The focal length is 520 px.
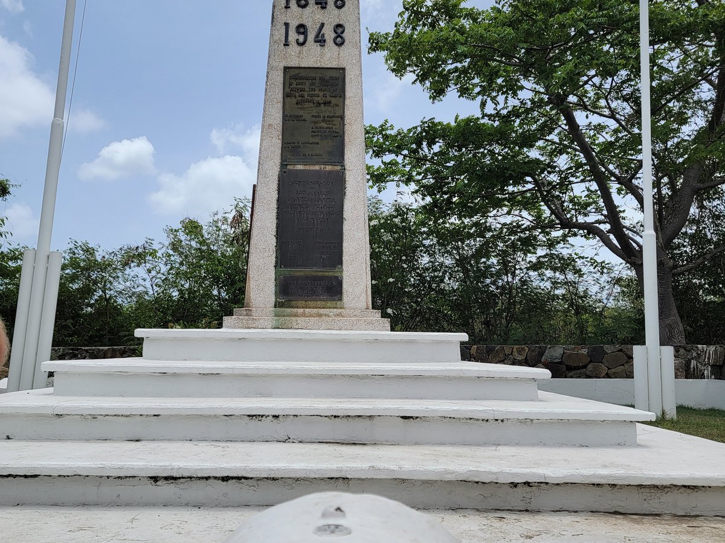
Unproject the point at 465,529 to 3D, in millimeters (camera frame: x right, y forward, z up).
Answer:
(423, 2146, -1060)

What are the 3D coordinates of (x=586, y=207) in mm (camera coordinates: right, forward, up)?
(4784, 11148, 1372)

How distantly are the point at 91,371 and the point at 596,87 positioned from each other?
10022 mm

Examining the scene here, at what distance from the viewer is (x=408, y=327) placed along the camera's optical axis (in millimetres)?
9969

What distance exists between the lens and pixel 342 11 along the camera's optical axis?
596 centimetres

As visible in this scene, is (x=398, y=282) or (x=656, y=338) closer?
(x=656, y=338)

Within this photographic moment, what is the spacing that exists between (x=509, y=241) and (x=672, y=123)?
352 centimetres

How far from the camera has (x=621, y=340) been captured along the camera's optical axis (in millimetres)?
9500

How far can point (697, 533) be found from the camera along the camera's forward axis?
86.0 inches

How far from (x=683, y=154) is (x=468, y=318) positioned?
467 cm

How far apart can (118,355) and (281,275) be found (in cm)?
462

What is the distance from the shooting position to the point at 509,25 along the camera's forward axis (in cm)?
956

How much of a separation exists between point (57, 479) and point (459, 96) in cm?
985

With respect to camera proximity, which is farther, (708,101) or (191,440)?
(708,101)

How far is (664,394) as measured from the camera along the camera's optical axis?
18.9 ft

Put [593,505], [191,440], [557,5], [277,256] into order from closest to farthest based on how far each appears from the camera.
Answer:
[593,505] < [191,440] < [277,256] < [557,5]

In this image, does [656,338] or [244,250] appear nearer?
[656,338]

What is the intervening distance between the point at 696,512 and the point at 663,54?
363 inches

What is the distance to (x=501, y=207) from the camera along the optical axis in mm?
10820

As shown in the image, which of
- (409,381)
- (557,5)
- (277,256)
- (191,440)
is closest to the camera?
(191,440)

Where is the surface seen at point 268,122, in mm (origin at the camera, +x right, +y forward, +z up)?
(-1028, 5723, 1636)

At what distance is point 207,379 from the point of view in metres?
3.49

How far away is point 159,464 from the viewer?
7.87 ft
